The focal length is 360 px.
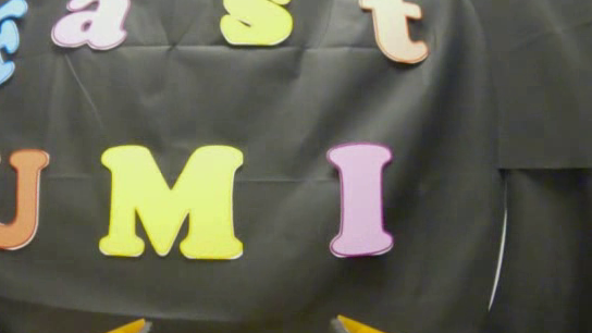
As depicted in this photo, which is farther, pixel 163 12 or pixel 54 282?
pixel 163 12

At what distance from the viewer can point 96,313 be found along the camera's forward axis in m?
0.661

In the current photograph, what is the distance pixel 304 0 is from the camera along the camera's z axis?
2.797 ft

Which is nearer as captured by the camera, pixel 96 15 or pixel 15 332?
pixel 15 332

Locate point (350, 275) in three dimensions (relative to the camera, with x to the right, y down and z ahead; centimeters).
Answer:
(13.4, 28.0, 76.4)

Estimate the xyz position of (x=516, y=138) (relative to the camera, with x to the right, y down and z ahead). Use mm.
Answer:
(580, -90, 776)

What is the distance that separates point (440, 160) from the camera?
0.829 metres

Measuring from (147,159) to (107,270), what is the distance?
1.027 ft

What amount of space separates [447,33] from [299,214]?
71.9 centimetres

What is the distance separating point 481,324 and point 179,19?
4.061ft

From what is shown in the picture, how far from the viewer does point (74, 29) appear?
0.743 m

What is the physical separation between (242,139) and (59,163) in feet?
1.472

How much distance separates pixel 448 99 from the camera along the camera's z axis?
852 millimetres

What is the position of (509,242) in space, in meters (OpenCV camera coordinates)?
(0.572, 0.206, 0.773)

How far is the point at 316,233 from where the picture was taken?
30.13 inches

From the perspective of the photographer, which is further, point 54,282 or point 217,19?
point 217,19

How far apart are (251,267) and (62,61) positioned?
768 millimetres

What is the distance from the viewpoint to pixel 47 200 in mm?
673

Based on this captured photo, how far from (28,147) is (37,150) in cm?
2.9

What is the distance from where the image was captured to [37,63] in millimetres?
702

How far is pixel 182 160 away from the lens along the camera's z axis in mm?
754
